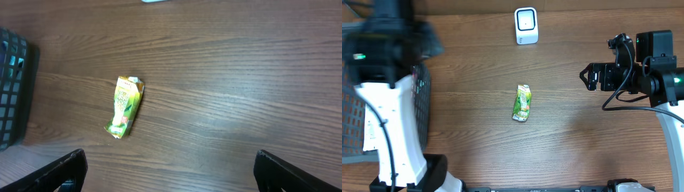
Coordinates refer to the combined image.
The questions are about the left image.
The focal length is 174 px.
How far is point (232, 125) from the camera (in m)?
0.338
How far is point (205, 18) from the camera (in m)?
0.385
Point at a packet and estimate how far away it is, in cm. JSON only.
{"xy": [124, 106], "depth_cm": 37.8}
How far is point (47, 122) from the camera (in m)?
0.515
